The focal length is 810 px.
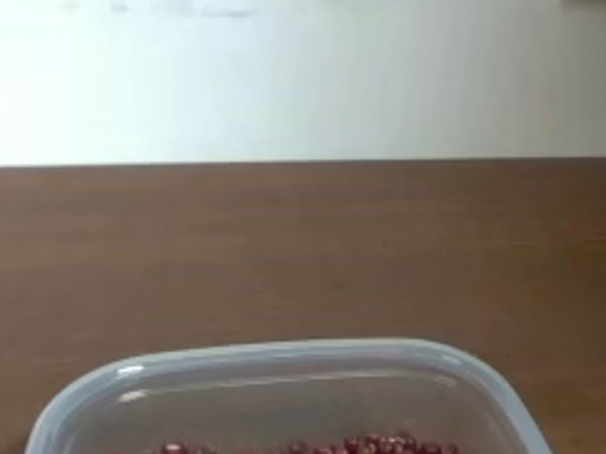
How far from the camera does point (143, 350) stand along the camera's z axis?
1.376 feet

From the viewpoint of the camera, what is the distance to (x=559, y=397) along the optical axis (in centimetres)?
39.3

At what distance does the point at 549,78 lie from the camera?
0.647m

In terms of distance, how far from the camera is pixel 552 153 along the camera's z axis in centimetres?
67.9

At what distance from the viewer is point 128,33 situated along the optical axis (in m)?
0.583

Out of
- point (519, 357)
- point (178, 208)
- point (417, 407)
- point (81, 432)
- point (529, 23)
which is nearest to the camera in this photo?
point (81, 432)

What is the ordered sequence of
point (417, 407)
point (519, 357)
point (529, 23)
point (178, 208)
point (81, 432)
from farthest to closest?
point (529, 23)
point (178, 208)
point (519, 357)
point (417, 407)
point (81, 432)

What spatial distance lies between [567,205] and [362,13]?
0.686 ft

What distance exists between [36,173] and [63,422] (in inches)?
14.66

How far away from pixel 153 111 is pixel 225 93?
5.4 centimetres

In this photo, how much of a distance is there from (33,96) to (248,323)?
26.2 centimetres

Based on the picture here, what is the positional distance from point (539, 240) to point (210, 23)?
278 millimetres

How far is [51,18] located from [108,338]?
255 mm

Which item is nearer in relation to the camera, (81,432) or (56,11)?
(81,432)

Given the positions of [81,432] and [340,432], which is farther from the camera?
[340,432]

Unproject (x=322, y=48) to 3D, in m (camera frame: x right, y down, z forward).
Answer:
(0.017, -0.133, 0.609)

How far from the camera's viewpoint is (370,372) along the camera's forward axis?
0.976ft

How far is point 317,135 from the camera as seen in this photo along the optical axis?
25.23 inches

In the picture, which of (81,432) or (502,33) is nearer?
(81,432)

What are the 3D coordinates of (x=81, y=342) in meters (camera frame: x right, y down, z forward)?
(-0.112, 0.059, 0.425)

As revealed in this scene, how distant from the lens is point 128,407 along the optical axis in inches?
11.16

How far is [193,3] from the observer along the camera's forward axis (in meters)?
0.580

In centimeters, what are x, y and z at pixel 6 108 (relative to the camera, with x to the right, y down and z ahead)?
(-20.7, -8.3, 59.4)
